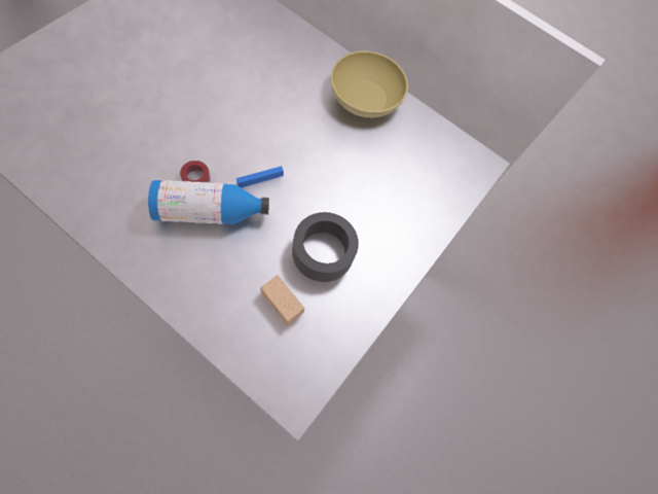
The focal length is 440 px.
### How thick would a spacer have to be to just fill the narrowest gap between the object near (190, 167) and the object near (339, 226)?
189 mm

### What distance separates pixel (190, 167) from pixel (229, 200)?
132 mm

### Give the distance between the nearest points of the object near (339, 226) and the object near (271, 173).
113 mm

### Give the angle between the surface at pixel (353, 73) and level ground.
42 deg

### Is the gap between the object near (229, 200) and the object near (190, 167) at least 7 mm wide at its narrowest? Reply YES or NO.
YES

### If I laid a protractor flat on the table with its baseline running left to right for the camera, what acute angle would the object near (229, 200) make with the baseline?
0 deg

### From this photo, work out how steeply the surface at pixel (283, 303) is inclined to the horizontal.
1 deg

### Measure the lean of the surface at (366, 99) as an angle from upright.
90 deg

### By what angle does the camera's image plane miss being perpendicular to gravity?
24 deg

